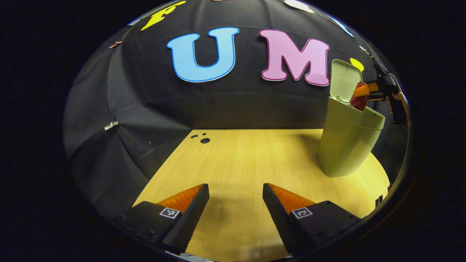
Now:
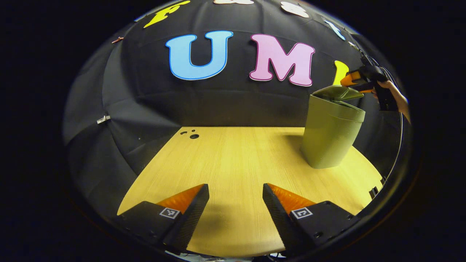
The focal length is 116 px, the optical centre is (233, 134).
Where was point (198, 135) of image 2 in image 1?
[209, 139]
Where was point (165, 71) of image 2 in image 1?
[170, 73]
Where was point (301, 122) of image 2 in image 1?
[319, 123]
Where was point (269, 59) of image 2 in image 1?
[282, 56]
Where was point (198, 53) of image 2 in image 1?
[203, 53]
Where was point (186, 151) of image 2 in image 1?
[197, 155]
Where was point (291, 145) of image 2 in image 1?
[306, 149]
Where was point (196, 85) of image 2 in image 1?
[205, 87]
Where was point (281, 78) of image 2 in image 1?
[296, 77]
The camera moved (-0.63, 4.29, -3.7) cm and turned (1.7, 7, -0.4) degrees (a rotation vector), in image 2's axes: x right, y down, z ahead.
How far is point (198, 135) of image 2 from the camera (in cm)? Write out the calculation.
In image 1: (209, 139)
Lens distortion: small
With the camera's turn undone = (209, 139) rotated by (-1.7, -7, 0.4) degrees = (194, 142)
Shift in y = 142 - 135 = 7 px, too small to triangulate
Depth by eye ≈ 63.3 cm
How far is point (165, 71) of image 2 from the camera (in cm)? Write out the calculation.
In image 1: (170, 73)
Lens distortion: too large to triangulate
Depth by eye ≈ 44.8 cm
